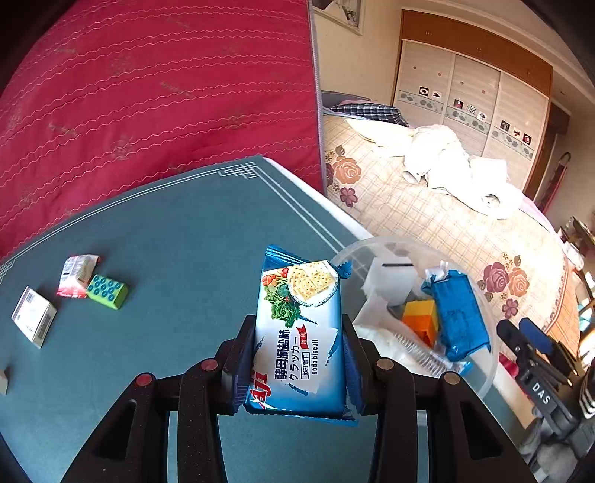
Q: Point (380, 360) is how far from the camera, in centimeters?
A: The camera is 8.0 centimeters from point (380, 360).
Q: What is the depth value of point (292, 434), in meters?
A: 0.148 meters, roughly.
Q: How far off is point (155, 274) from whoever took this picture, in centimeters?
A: It's 24.4 centimeters away.
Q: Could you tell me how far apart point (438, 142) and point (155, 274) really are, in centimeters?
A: About 108.5 centimeters.
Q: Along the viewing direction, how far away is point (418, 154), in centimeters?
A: Approximately 78.7 centimeters.
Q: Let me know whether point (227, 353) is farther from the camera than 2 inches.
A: yep
